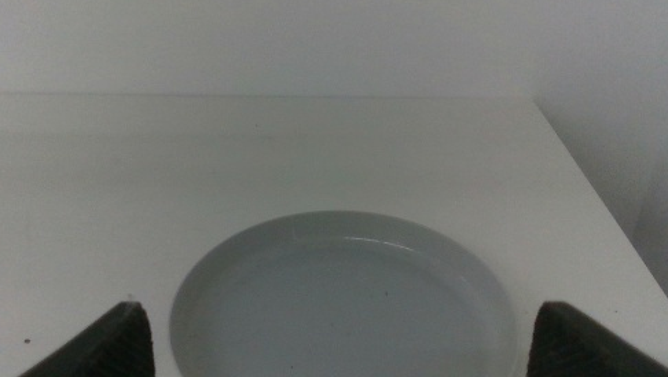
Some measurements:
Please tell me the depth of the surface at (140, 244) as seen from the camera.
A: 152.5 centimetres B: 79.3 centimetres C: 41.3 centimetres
C

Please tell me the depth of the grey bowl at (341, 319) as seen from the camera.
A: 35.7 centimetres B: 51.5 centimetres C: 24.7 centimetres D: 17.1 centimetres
A

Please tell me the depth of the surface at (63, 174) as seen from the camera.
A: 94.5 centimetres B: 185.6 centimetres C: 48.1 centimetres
C

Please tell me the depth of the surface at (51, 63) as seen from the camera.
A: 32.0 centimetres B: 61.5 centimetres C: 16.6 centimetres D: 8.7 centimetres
B

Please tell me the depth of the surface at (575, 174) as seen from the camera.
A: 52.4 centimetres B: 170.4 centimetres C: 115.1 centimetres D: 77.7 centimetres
A

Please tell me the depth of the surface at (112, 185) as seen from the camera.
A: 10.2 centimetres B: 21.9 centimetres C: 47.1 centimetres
C

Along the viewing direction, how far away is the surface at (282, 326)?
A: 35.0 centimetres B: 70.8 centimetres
A

